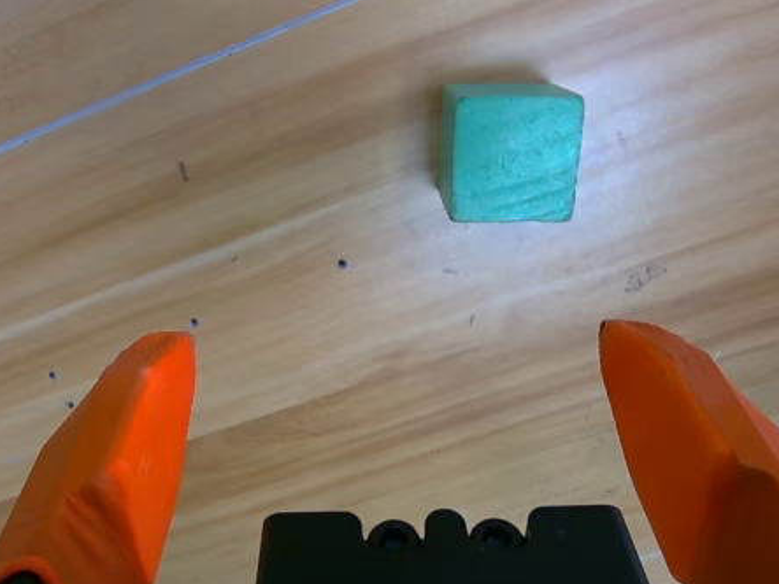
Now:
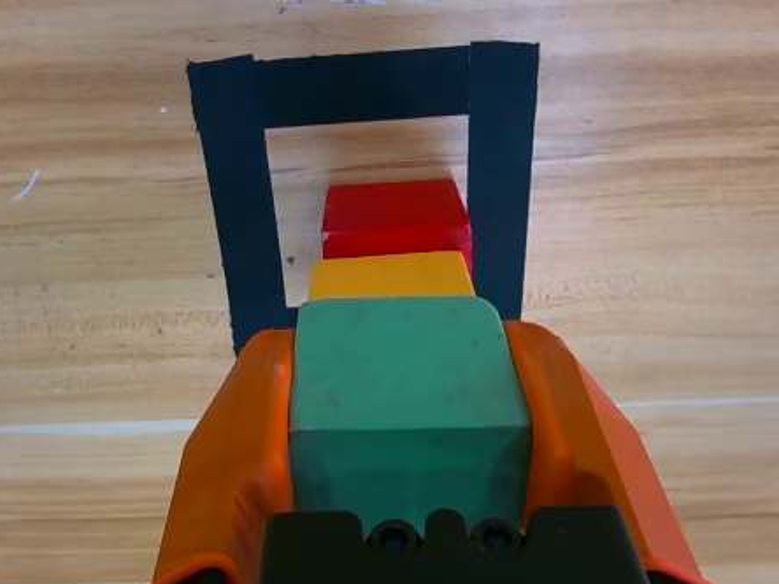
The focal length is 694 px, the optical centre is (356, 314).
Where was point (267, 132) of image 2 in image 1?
out of view
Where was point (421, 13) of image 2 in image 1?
out of view
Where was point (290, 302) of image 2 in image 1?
out of view
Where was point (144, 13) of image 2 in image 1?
out of view
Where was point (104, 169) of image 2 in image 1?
[771, 337]
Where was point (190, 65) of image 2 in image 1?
out of view
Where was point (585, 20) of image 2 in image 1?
out of view
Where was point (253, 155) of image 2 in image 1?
out of view
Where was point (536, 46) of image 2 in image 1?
out of view
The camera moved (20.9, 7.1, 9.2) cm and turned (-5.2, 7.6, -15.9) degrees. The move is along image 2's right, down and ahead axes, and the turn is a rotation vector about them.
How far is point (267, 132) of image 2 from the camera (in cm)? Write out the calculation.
Same point in image 1: out of view, so can't triangulate
Estimated depth: about 21.1 cm
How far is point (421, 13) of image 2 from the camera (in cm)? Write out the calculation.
Same point in image 1: out of view, so can't triangulate
Estimated depth: about 19.4 cm
